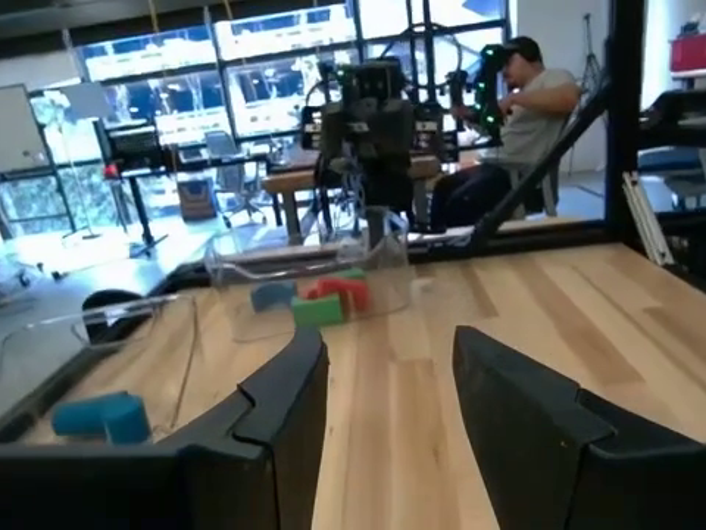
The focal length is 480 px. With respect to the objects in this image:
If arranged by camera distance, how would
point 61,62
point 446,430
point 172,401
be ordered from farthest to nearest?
point 61,62 > point 172,401 > point 446,430

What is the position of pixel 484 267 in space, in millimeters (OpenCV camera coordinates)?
(197, 3, 716)

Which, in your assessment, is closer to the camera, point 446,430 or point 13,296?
point 446,430

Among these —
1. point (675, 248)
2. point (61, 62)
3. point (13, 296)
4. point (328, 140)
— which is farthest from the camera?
point (61, 62)

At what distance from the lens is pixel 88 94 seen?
4.02 metres

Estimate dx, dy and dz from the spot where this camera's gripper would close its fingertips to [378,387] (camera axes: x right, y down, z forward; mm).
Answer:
(16, 97, 345)

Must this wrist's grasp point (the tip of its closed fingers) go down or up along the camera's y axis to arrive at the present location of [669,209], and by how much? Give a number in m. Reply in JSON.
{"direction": "up", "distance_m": 0.107}

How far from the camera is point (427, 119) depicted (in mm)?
584

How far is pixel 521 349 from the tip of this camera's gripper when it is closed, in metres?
0.41

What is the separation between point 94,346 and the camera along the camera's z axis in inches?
23.58

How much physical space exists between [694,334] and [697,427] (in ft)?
0.49

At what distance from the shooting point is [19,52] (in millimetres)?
4039

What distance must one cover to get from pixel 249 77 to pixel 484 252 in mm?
3898

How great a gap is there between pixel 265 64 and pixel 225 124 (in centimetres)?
62.9

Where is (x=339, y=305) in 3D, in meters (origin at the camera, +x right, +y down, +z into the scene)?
(-0.018, 0.051, 0.595)

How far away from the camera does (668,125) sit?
758mm

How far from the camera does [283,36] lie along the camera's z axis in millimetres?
4036

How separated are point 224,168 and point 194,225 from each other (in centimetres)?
71.7

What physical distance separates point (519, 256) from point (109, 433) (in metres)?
0.60

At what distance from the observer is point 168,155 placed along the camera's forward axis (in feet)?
14.09

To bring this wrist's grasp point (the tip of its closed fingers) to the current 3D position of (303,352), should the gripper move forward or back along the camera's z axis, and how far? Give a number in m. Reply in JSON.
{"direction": "back", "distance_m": 0.020}

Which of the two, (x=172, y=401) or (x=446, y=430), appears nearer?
(x=446, y=430)

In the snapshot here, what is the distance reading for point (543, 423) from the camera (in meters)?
0.07

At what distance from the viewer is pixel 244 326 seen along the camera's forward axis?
2.083 ft

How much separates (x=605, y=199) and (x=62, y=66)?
4.72 metres

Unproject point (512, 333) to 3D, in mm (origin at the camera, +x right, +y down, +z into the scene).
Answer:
(172, 74, 515)

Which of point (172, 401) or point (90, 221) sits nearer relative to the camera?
point (172, 401)
